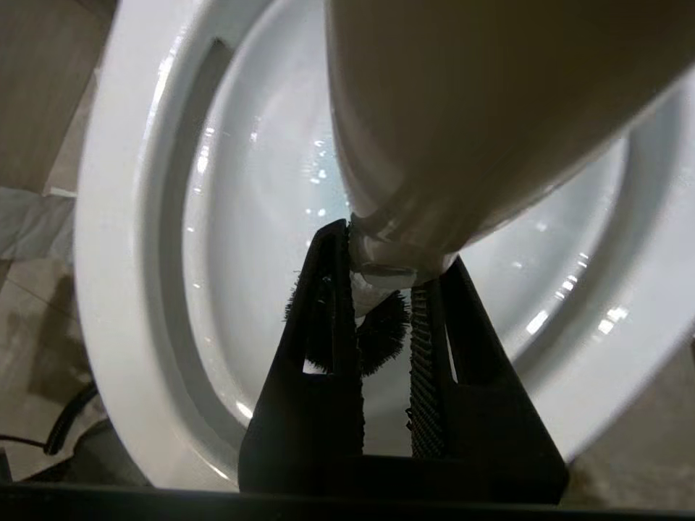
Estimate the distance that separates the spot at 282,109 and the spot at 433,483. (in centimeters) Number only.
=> 33.7
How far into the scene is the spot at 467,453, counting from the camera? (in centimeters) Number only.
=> 7.5
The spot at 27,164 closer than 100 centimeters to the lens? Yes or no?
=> Yes
